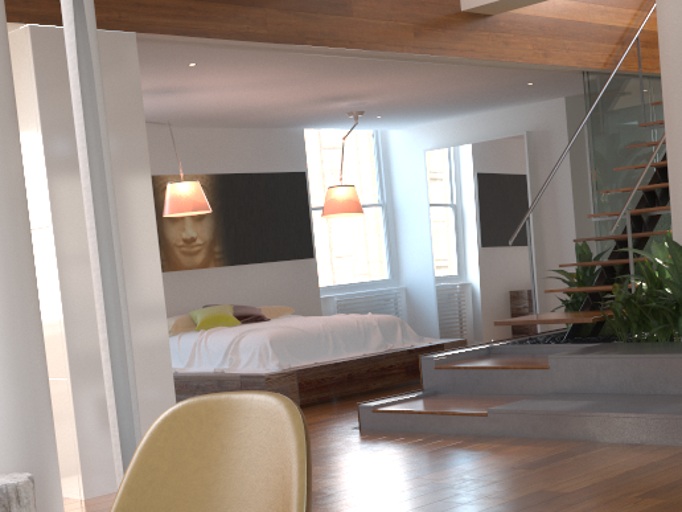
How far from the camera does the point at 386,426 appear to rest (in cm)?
689

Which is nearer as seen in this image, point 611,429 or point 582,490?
point 582,490

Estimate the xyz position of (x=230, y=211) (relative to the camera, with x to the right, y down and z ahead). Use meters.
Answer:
(-1.02, -0.41, 10.98)

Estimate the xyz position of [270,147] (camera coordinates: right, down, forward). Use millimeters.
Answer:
(-678, -1033, 11394)

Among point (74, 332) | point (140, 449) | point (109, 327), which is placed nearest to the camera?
point (140, 449)

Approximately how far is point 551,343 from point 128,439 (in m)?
4.26

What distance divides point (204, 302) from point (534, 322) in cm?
405

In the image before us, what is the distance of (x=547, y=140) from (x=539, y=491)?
6.93 meters

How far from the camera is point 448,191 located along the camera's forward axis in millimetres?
12104

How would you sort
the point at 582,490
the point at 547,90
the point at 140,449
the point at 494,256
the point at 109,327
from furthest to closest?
the point at 494,256 > the point at 547,90 > the point at 582,490 > the point at 109,327 > the point at 140,449

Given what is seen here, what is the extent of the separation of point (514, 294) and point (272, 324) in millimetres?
3215

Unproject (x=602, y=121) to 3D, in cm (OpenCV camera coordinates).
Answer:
(201, -103, 914)

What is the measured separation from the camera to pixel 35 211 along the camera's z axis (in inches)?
225

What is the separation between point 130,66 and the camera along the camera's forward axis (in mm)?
5999

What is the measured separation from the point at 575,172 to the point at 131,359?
7953 mm

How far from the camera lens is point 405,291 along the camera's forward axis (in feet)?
41.9

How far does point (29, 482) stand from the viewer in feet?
12.7

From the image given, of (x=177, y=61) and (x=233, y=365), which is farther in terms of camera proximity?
(x=233, y=365)

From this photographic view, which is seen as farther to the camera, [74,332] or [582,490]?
[74,332]

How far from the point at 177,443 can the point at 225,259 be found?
8.07 m

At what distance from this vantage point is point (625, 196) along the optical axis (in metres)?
9.31

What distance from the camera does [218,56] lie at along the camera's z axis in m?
7.34

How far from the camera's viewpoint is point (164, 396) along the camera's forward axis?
19.6 feet
